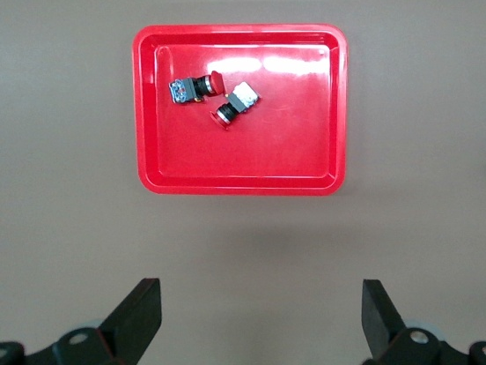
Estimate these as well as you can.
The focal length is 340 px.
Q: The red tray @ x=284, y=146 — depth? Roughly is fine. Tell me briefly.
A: Depth: 56 cm.
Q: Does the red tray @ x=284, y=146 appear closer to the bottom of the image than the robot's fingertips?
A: No.
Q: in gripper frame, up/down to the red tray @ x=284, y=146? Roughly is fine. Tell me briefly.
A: A correction of 4 cm up.
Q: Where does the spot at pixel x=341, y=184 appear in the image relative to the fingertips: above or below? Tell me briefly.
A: In the image, the spot at pixel x=341, y=184 is above the fingertips.
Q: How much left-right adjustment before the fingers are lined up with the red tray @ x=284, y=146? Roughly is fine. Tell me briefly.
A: It's 1 cm right.
